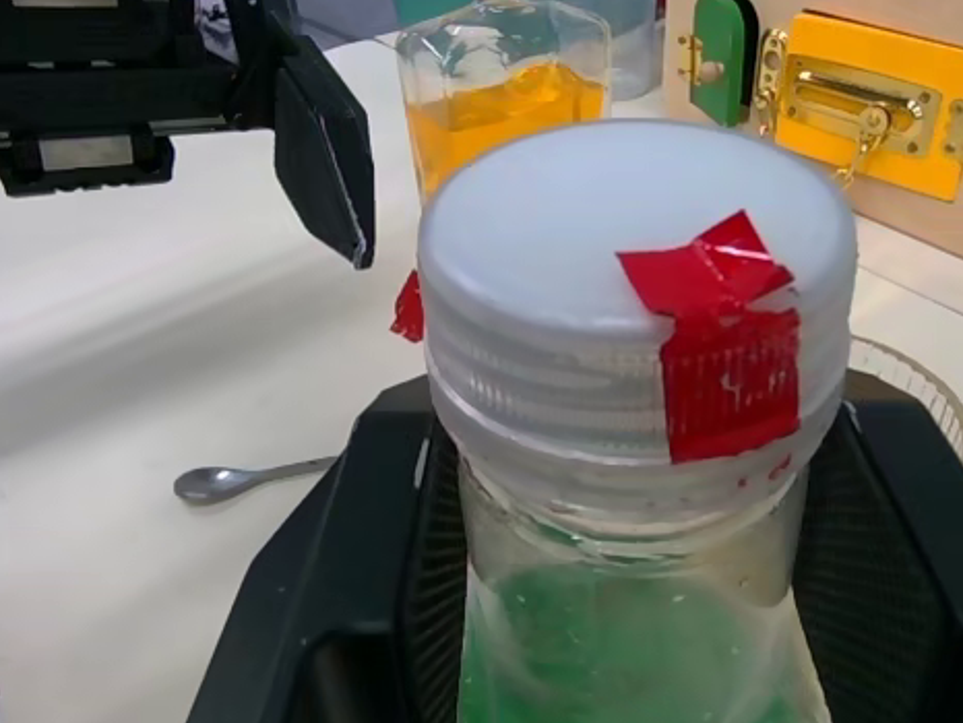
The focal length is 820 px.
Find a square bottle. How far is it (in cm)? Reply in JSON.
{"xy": [494, 96], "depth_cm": 36.1}
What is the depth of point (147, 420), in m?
0.331
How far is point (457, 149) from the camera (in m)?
0.368
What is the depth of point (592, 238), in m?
0.061
